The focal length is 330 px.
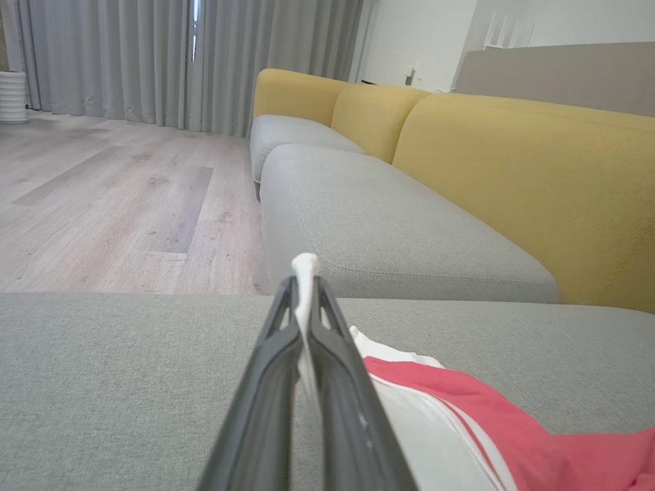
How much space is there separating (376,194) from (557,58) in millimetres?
880

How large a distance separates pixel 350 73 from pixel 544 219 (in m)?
3.086

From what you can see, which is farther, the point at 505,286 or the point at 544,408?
the point at 505,286

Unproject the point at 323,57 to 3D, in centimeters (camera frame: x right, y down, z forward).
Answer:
(-4.0, -182.4, 330.1)

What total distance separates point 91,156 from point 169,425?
225.6cm

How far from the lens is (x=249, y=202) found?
5.640 ft

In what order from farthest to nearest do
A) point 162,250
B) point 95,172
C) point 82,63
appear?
point 82,63
point 95,172
point 162,250

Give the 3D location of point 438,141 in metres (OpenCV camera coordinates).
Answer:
(0.412, -0.388, 1.293)

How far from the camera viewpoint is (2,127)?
216.0 centimetres

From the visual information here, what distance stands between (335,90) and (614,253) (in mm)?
2301

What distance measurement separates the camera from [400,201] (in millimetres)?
864

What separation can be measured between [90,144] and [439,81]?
223.7 centimetres

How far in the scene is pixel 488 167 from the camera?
1.030 m

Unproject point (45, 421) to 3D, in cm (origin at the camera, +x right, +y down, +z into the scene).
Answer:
(-18.1, 11.4, 19.1)

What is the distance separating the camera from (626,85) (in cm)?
95.2

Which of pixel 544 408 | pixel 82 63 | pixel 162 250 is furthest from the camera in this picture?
pixel 82 63

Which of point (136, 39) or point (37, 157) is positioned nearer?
point (37, 157)

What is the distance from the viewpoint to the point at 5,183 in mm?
1349

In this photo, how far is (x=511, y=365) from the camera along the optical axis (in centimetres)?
33.3

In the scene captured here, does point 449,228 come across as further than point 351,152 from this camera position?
No

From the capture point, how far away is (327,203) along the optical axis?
78.9cm

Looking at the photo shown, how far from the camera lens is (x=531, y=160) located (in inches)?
34.77

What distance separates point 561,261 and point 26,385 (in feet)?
3.036
